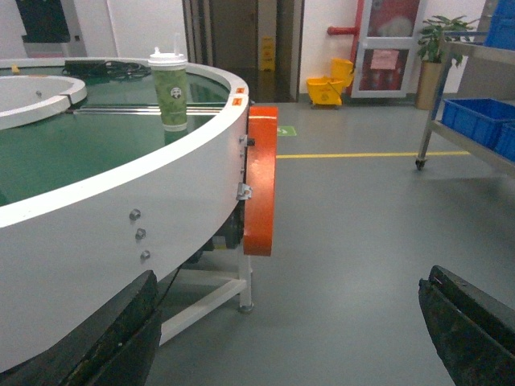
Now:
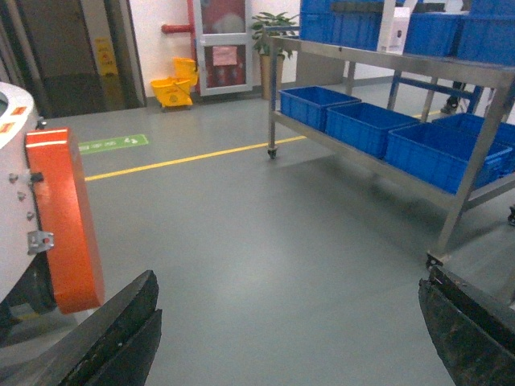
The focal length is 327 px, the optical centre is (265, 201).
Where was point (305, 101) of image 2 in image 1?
[476, 114]
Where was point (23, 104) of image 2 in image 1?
[241, 86]
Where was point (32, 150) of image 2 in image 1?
[251, 121]
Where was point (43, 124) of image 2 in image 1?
[252, 102]
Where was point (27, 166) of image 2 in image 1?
[246, 132]
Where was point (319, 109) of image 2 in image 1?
[492, 124]
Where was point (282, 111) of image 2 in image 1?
[444, 121]
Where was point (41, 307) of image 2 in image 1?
[230, 243]
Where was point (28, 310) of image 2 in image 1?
[223, 242]
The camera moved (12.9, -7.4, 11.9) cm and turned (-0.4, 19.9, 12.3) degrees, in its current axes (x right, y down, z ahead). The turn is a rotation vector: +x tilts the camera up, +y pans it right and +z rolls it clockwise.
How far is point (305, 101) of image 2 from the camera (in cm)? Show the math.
Same point in image 1: (476, 114)
Lens distortion: small
Without the rotation = (476, 114) rotated by (0.4, -19.9, -12.3) degrees = (322, 97)
Parallax in x = 322 - 305 = 17 px
Pixels from centre = 322 - 265 = 57 px
Depth = (focal length * move right - pixels from centre * move ahead) / parallax = (327 * 12.9 - 57 * 11.9) / 17 = (4218.3 - 678.3) / 17 = 3540 / 17 = 208.2 cm
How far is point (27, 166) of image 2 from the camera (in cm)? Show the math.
Same point in image 1: (246, 132)
Lens distortion: small
Without the rotation = (246, 132) rotated by (0.4, -19.9, -12.3) degrees = (109, 142)
Parallax in x = 109 - 27 = 82 px
Pixels from centre = 109 - 265 = -156 px
Depth = (focal length * move right - pixels from centre * move ahead) / parallax = (327 * 12.9 - (-156) * 11.9) / 82 = (4218.3 - (-1856.4)) / 82 = 6074.7 / 82 = 74.1 cm
